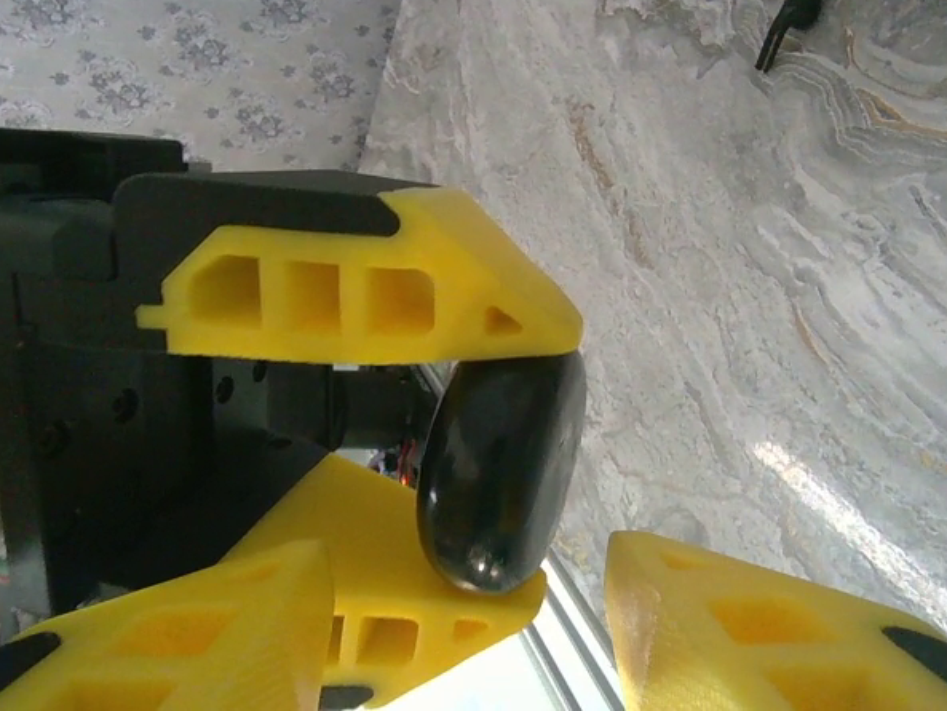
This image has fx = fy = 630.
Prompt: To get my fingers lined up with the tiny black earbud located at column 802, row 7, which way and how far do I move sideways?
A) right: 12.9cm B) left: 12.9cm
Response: A

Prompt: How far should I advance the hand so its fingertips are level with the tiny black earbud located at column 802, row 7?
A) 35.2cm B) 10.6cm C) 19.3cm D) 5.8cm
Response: C

